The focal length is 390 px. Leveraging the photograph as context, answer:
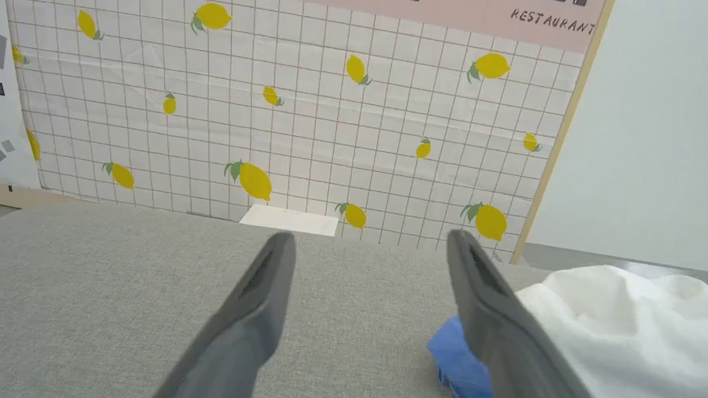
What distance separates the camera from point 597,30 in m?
0.80

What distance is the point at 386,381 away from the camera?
0.27 metres

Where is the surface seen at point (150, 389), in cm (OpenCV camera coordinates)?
(-13.0, 12.1, 24.1)

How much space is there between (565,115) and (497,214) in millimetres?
267

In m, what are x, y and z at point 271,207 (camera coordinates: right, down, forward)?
(-0.211, 0.021, 1.001)

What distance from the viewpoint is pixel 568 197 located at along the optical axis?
111.5cm

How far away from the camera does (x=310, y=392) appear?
254mm

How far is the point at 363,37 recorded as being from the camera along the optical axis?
83.2 cm

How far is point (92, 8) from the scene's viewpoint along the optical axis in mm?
840

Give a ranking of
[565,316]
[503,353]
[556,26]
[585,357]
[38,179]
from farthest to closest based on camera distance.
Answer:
[38,179]
[556,26]
[565,316]
[585,357]
[503,353]

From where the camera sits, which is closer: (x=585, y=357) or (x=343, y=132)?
(x=585, y=357)

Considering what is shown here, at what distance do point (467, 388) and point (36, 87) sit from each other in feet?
3.69

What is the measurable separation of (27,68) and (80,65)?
0.443 ft

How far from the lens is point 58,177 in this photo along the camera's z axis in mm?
1011

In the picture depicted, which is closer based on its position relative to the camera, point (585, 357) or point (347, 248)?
point (585, 357)

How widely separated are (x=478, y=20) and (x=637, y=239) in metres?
0.85

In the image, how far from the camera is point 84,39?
86.6 centimetres

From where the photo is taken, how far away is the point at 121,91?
90.9cm

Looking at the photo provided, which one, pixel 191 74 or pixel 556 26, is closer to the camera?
pixel 556 26

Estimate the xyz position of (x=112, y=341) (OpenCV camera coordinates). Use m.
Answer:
(-0.173, 0.102, 0.273)

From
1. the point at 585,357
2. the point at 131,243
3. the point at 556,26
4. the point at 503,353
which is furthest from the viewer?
the point at 556,26

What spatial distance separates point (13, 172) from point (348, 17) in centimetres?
95.7

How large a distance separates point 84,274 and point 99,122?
754 millimetres
